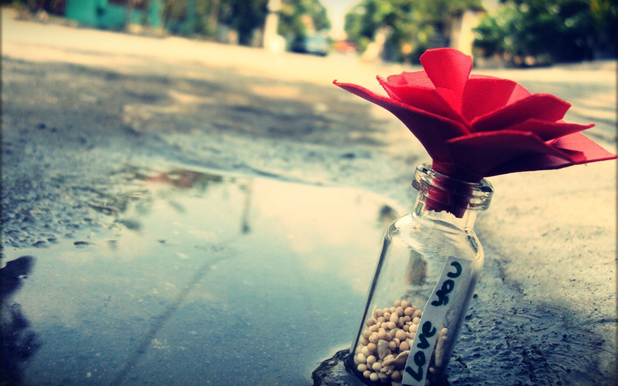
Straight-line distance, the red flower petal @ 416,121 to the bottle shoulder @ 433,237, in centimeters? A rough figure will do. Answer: Around 3 cm, point to point.
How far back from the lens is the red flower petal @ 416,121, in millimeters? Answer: About 137 mm.
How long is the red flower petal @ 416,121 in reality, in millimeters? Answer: It's about 30 mm long.
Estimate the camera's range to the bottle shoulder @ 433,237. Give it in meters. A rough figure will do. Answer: About 0.15 m.
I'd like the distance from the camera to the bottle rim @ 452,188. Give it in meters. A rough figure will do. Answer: I'd estimate 0.14 m.
